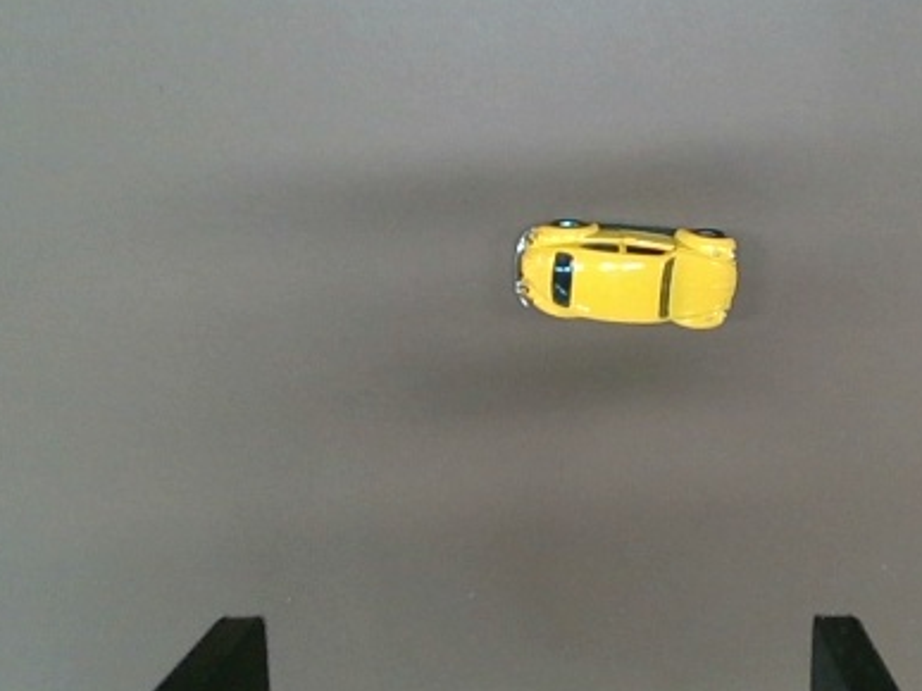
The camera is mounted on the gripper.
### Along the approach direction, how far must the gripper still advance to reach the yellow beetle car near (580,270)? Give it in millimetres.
I'd say 276 millimetres.

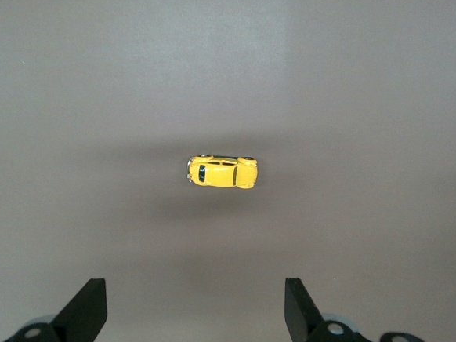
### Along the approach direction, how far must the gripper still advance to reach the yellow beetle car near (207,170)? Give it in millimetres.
I'd say 294 millimetres.

